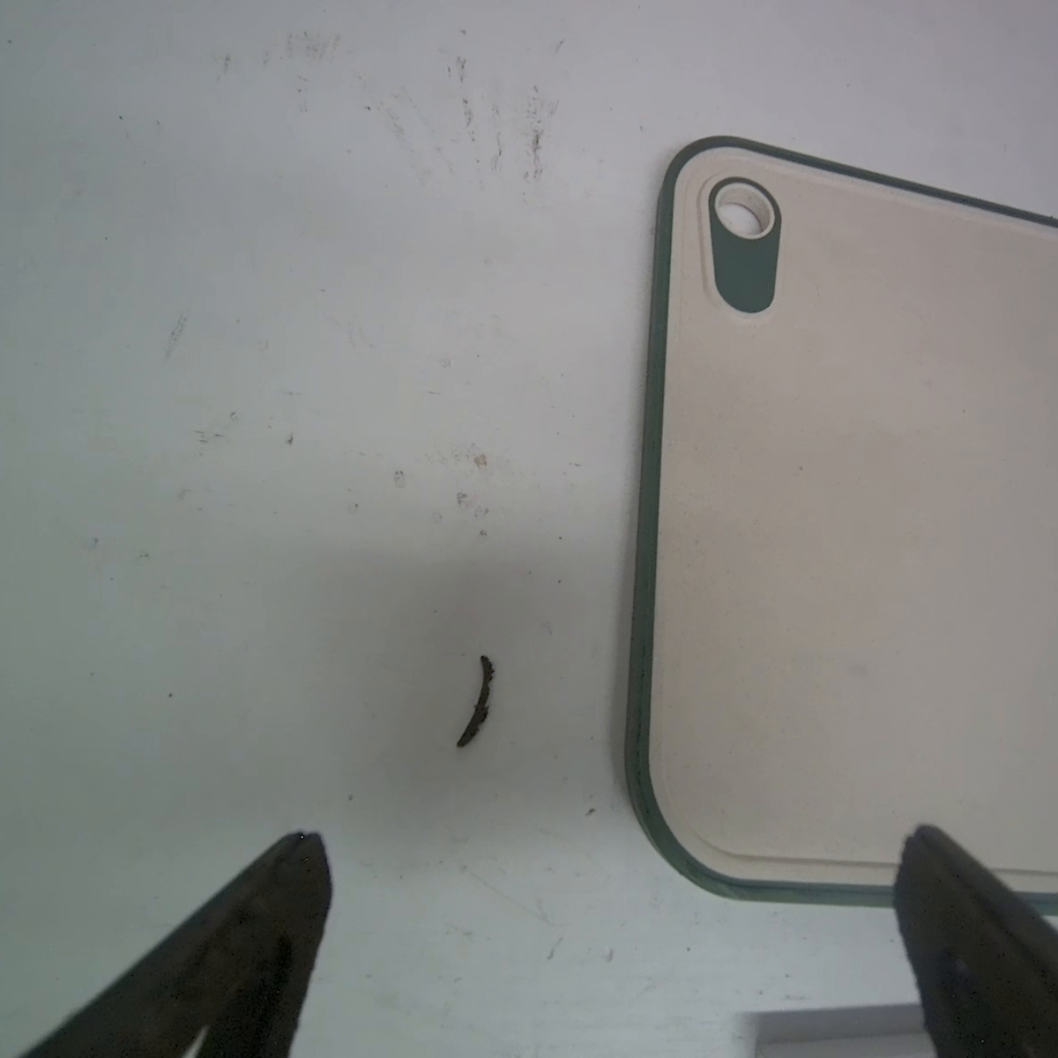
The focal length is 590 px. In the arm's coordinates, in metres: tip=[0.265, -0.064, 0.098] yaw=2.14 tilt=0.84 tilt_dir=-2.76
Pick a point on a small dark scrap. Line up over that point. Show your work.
Small dark scrap: pixel (480, 711)
Where the gripper would land: (559, 809)
Gap right in the picture ≈ -0.025 m
Gap up in the picture ≈ 0.027 m
Picture right, in the arm's axes = (cos(yaw), sin(yaw)) = (cos(2.14), sin(2.14)) = (-0.539, 0.842)
Picture up, in the arm's axes = (-sin(yaw), cos(yaw)) = (-0.842, -0.539)
Move = gap right · picture right + gap up · picture up = -0.025 · (-0.539, 0.842) + 0.027 · (-0.842, -0.539) = (-0.009, -0.036) m
New position = tip + move = (0.265, -0.064) + (-0.009, -0.036) = (0.256, -0.100) m
Distance to move = √((-0.009)² + (-0.036)²) = 0.037 m
Lined up before the move (within 0.02 m)? 0.037 ≥ 0.02, so no
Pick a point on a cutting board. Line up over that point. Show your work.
Cutting board: pixel (1056, 556)
Where the gripper would land: (559, 809)
Gap right in the picture ≈ 0.195 m
Gap up in the picture ≈ 0.083 m
Picture right, in the arm's axes = (cos(yaw), sin(yaw)) = (cos(2.14), sin(2.14)) = (-0.539, 0.842)
Picture up, in the arm's axes = (-sin(yaw), cos(yaw)) = (-0.842, -0.539)
Move = gap right · picture right + gap up · picture up = 0.195 · (-0.539, 0.842) + 0.083 · (-0.842, -0.539) = (-0.175, 0.119) m
New position = tip + move = (0.265, -0.064) + (-0.175, 0.119) = (0.090, 0.055) m
Distance to move = √((-0.175)² + 0.119²) = 0.212 m
Lined up before the move (within 0.02 m)? 0.212 ≥ 0.02, so no
